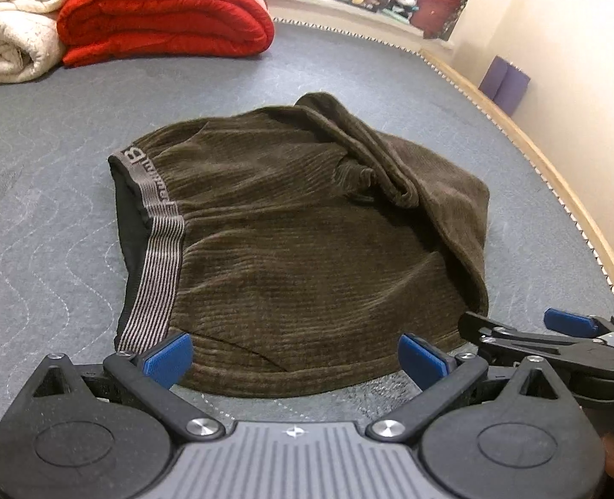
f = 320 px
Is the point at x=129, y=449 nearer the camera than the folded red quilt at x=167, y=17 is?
Yep
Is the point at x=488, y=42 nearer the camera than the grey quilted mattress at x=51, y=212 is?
Nope
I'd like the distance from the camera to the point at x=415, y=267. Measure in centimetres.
Roughly 38.3 cm.
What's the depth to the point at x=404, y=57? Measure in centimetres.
113.5 cm.
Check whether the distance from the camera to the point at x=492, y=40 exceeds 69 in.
Nope
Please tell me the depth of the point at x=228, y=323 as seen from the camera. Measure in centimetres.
Maybe 28.9 cm.
